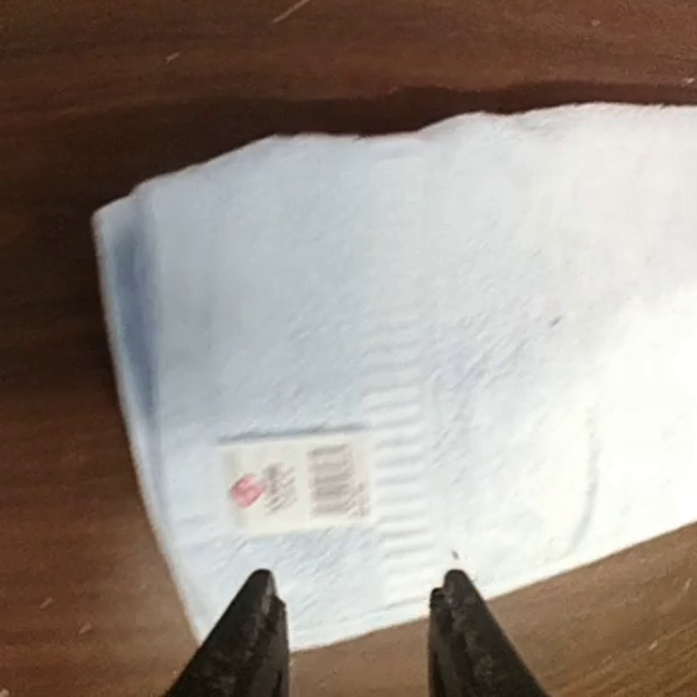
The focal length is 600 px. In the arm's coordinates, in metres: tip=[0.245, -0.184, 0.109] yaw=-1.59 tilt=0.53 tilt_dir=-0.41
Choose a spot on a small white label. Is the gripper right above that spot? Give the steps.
Small white label: pixel (298, 482)
Spot straight below the gripper: (291, 468)
Error right in the picture ≈ 0.002 m
Error up in the picture ≈ -0.005 m
Picture right, in the arm's axes = (cos(yaw), sin(yaw)) = (cos(-1.59), sin(-1.59)) = (-0.019, -1.000)
Picture up, in the arm's axes = (-sin(yaw), cos(yaw)) = (1.000, -0.019)
Move = error right × picture right + error up × picture up = 0.002 × (-0.019, -1.000) + (-0.005) × (1.000, -0.019) = (-0.005, -0.002) m
Goal = tip + move = (0.245, -0.184) + (-0.005, -0.002) = (0.240, -0.186) m
Distance to move = √((-0.005)² + (-0.002)²) = 0.005 m
Lined up (within 0.02 m)? 0.005 < 0.02, so yes
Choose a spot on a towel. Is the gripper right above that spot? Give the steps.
Towel: pixel (490, 346)
Spot straight below the gripper: (291, 468)
Error right in the picture ≈ 0.067 m
Error up in the picture ≈ 0.039 m
Picture right, in the arm's axes = (cos(yaw), sin(yaw)) = (cos(-1.59), sin(-1.59)) = (-0.019, -1.000)
Picture up, in the arm's axes = (-sin(yaw), cos(yaw)) = (1.000, -0.019)
Move = error right × picture right + error up × picture up = 0.067 × (-0.019, -1.000) + 0.039 × (1.000, -0.019) = (0.038, -0.068) m
Goal = tip + move = (0.245, -0.184) + (0.038, -0.068) = (0.283, -0.252) m
Distance to move = √(0.038² + (-0.068)²) = 0.078 m
Lined up (within 0.02 m)? 0.078 ≥ 0.02, so no
